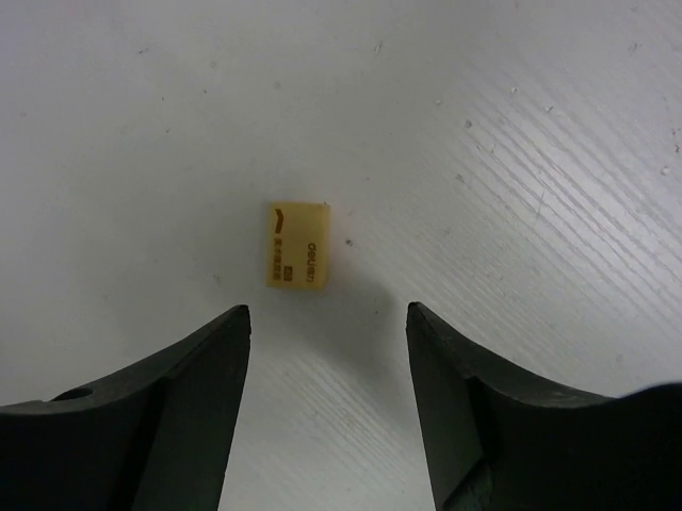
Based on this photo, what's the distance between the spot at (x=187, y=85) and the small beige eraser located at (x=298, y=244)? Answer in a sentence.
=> The actual distance between the spot at (x=187, y=85) and the small beige eraser located at (x=298, y=244) is close to 7.7 centimeters.
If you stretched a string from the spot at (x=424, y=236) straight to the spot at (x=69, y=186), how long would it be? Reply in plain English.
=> Straight-line distance, the spot at (x=424, y=236) to the spot at (x=69, y=186): 14.7 centimeters.
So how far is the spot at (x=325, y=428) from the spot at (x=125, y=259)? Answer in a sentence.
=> The estimated distance from the spot at (x=125, y=259) to the spot at (x=325, y=428) is 11.0 centimeters.
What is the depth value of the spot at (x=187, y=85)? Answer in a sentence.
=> The estimated depth of the spot at (x=187, y=85) from the camera is 16.3 centimeters.
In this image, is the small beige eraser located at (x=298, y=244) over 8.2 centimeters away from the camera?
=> Yes.
